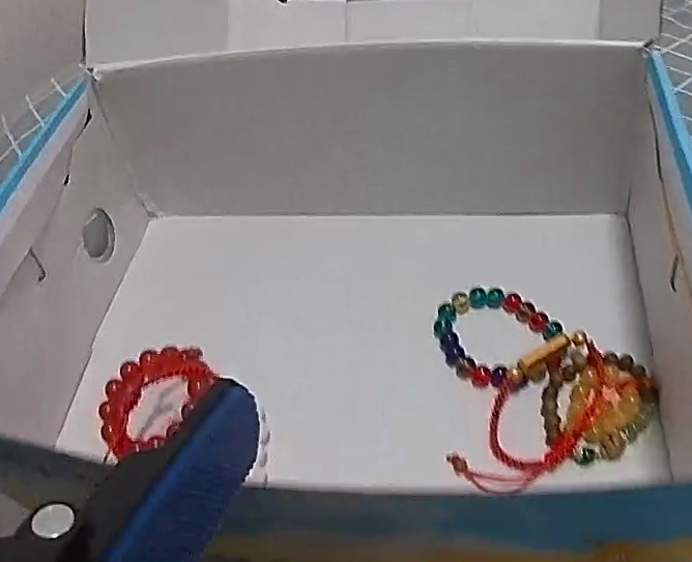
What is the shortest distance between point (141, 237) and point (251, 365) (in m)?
0.147

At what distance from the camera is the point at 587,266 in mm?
346

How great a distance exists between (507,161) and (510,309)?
0.088m

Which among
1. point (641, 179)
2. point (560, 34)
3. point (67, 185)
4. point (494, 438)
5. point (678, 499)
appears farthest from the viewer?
point (560, 34)

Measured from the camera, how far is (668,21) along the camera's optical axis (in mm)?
578

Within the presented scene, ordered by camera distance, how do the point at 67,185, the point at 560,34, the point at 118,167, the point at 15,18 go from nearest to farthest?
1. the point at 67,185
2. the point at 118,167
3. the point at 560,34
4. the point at 15,18

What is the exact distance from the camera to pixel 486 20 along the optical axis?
0.513 m

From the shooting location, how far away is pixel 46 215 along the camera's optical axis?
337mm

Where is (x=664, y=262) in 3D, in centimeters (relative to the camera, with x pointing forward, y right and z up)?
(26.7, 14.5, 0.7)

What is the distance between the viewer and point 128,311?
1.296 ft

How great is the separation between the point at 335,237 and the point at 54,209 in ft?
0.577

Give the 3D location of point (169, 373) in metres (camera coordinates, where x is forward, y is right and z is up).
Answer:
(0.347, -0.101, -0.052)

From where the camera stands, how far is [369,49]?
1.057 ft

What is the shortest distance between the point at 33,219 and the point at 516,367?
268mm

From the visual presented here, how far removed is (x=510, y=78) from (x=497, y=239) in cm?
10.1

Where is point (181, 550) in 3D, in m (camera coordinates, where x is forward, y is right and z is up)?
(0.090, -0.027, -0.041)

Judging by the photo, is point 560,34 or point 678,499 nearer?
point 678,499

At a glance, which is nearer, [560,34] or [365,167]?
[365,167]

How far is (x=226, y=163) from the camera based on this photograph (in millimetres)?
400

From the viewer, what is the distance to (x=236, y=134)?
380 mm

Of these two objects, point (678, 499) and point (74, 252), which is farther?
point (74, 252)

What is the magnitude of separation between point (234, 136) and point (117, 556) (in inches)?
13.09

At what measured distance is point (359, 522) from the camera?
0.640ft
